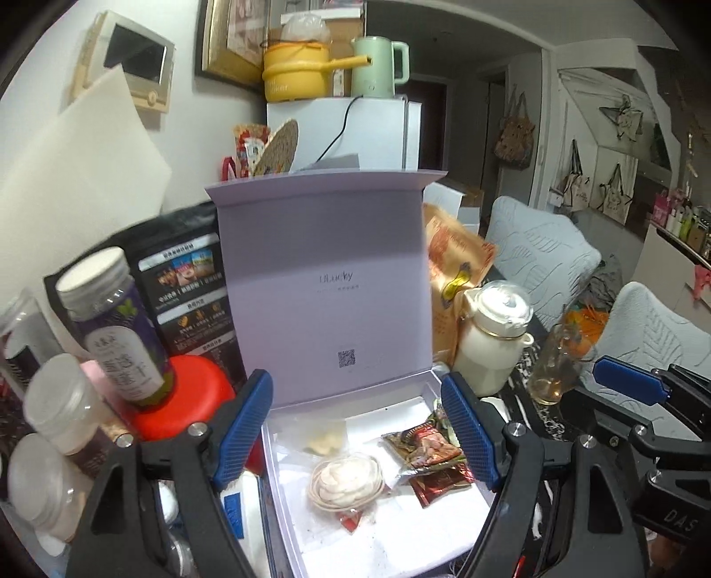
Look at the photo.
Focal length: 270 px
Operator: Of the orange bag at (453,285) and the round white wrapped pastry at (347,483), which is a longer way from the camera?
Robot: The orange bag
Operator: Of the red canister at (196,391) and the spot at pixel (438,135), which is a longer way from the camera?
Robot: The spot at pixel (438,135)
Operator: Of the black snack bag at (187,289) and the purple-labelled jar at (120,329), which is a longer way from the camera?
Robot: The black snack bag
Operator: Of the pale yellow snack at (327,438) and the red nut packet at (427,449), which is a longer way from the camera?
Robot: The pale yellow snack
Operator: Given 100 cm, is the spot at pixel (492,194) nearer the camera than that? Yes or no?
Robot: No
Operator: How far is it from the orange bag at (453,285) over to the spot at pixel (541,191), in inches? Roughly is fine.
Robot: About 70 in
